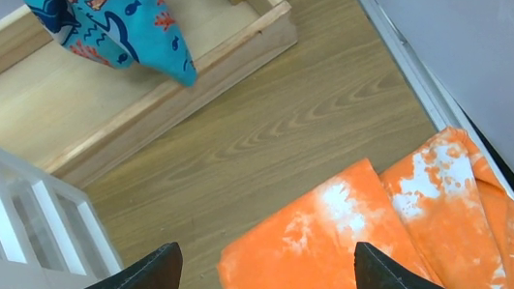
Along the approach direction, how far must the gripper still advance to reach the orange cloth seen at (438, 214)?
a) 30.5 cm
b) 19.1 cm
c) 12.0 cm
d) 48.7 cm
c

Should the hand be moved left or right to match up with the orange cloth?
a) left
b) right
b

